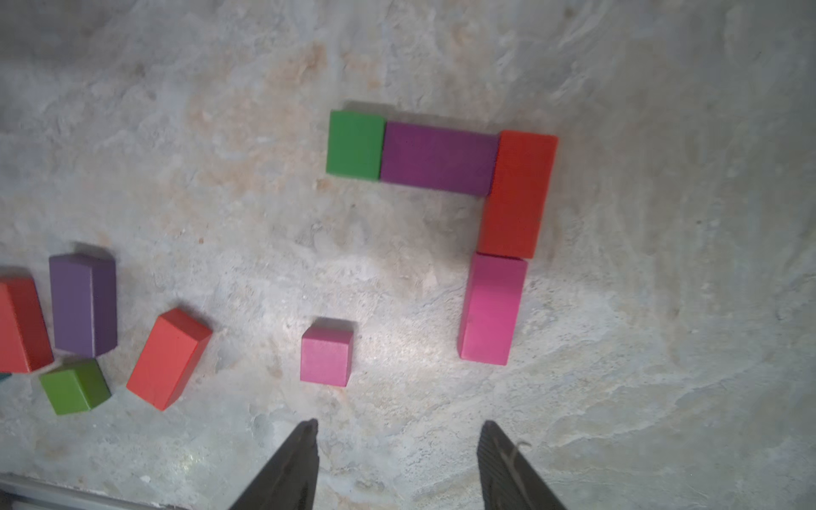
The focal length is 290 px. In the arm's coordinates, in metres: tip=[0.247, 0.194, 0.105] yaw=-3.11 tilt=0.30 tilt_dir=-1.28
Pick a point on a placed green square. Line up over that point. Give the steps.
Placed green square: pixel (355, 130)
Going straight down, the gripper lands at: (410, 322)
Offset right in the image ≈ -0.031 m
Offset up in the image ≈ 0.107 m
Image right, in the arm's axes = (cos(yaw), sin(yaw)) = (cos(-3.11), sin(-3.11)) = (-1.000, -0.032)
Image up, in the arm's axes = (-sin(yaw), cos(yaw)) = (0.032, -1.000)
Move = offset right × image right + offset up × image up = -0.031 × (-1.000, -0.032) + 0.107 × (0.032, -1.000) = (0.034, -0.106) m
Target = tip + move = (0.247, 0.194) + (0.034, -0.106) = (0.281, 0.088) m
Length of the move = √(0.034² + (-0.106)²) = 0.111 m
Lined up before moving (within 0.02 m)? 0.111 ≥ 0.02, so no
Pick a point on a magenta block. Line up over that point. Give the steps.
Magenta block: pixel (497, 273)
Going straight down, the gripper lands at: (410, 322)
Offset right in the image ≈ 0.050 m
Offset up in the image ≈ 0.035 m
Image right, in the arm's axes = (cos(yaw), sin(yaw)) = (cos(-3.11), sin(-3.11)) = (-1.000, -0.032)
Image up, in the arm's axes = (-sin(yaw), cos(yaw)) = (0.032, -1.000)
Move = offset right × image right + offset up × image up = 0.050 × (-1.000, -0.032) + 0.035 × (0.032, -1.000) = (-0.049, -0.037) m
Target = tip + move = (0.247, 0.194) + (-0.049, -0.037) = (0.198, 0.157) m
Length of the move = √((-0.049)² + (-0.037)²) = 0.061 m
Lined up before moving (within 0.02 m)? 0.061 ≥ 0.02, so no
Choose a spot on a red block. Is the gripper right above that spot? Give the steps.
Red block: pixel (179, 337)
Going straight down, the gripper lands at: (410, 322)
Offset right in the image ≈ -0.148 m
Offset up in the image ≈ -0.009 m
Image right, in the arm's axes = (cos(yaw), sin(yaw)) = (cos(-3.11), sin(-3.11)) = (-1.000, -0.032)
Image up, in the arm's axes = (-sin(yaw), cos(yaw)) = (0.032, -1.000)
Move = offset right × image right + offset up × image up = -0.148 × (-1.000, -0.032) + (-0.009) × (0.032, -1.000) = (0.148, 0.014) m
Target = tip + move = (0.247, 0.194) + (0.148, 0.014) = (0.395, 0.208) m
Length of the move = √(0.148² + 0.014²) = 0.149 m
Lined up (within 0.02 m)? 0.149 ≥ 0.02, so no
